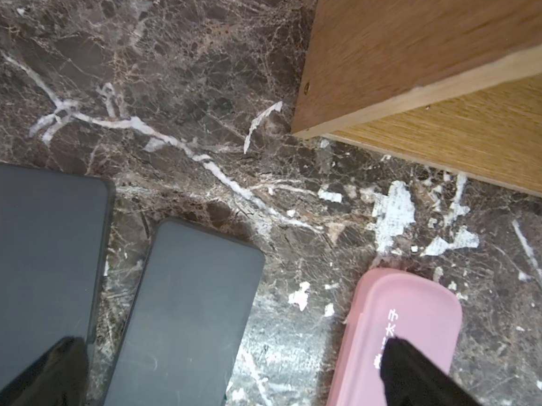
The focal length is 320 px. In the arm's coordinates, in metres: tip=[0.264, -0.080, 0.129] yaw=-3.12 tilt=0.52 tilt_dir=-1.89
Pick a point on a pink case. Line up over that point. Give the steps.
Pink case: pixel (407, 307)
Going straight down, the gripper lands at: (204, 271)
Error right in the picture ≈ 0.136 m
Error up in the picture ≈ -0.031 m
Picture right, in the arm's axes = (cos(yaw), sin(yaw)) = (cos(-3.12), sin(-3.12)) = (-1.000, -0.022)
Picture up, in the arm's axes = (-sin(yaw), cos(yaw)) = (0.022, -1.000)
Move = error right * picture right + error up * picture up = 0.136 * (-1.000, -0.022) + (-0.031) * (0.022, -1.000) = (-0.137, 0.028) m
Goal = tip + move = (0.264, -0.080) + (-0.137, 0.028) = (0.127, -0.052) m
Distance to move = sqrt((-0.137)^2 + 0.028^2) = 0.140 m
Lined up already (within 0.02 m)? 0.140 >= 0.02, so no
